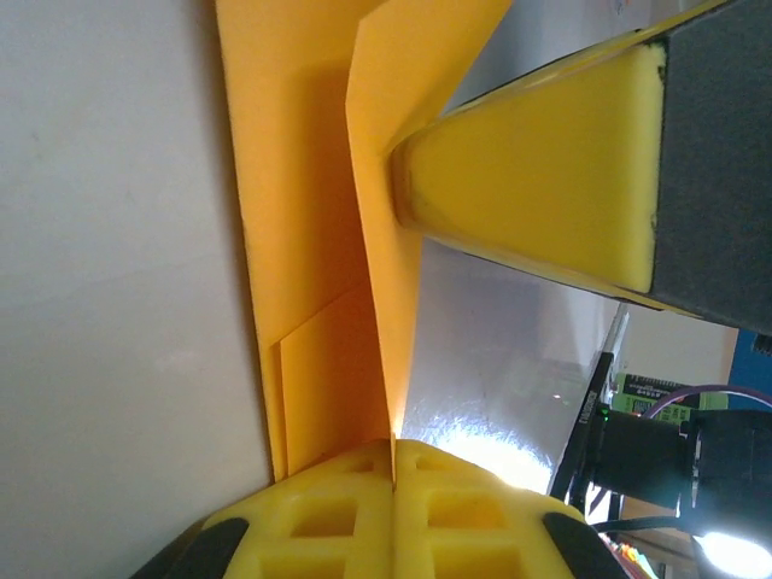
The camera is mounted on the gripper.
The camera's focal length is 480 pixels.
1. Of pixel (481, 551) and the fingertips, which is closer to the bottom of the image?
pixel (481, 551)
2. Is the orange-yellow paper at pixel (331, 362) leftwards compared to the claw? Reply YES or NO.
YES
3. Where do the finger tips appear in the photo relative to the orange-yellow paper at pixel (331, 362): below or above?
below
